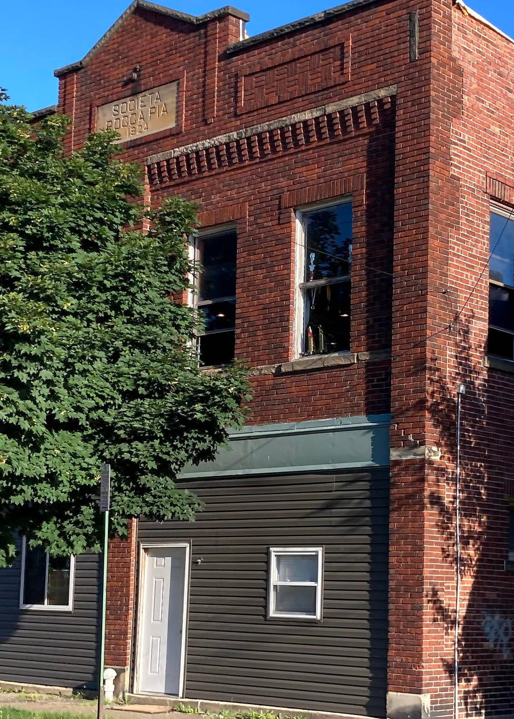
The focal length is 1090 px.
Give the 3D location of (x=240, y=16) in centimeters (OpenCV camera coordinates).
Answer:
(-26, -549, 1740)

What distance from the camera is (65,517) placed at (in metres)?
13.6

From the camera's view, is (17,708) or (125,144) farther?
(125,144)

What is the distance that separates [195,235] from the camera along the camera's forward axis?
17332 mm

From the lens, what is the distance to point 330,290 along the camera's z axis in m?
15.4

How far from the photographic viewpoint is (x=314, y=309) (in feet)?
51.3

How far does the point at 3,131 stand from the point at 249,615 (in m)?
7.42

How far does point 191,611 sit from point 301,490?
8.92ft

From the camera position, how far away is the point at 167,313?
14.8 meters

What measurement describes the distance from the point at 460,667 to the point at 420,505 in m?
2.09

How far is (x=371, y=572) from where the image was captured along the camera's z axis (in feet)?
45.6

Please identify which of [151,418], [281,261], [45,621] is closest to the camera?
[151,418]

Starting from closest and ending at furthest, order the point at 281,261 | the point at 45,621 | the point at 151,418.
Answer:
the point at 151,418
the point at 281,261
the point at 45,621

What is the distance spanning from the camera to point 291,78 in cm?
1609

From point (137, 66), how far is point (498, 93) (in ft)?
21.2

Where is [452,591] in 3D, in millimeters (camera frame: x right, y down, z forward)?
(2433, 2885, 13547)

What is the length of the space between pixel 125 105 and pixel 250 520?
7.74m

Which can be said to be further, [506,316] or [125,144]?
[125,144]

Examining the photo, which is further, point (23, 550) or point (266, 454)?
point (23, 550)

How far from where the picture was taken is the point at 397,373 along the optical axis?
1394 centimetres

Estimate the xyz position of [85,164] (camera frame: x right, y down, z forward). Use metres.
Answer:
(-2.28, -2.58, 14.42)

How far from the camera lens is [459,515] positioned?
544 inches

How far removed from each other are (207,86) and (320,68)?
92.0 inches
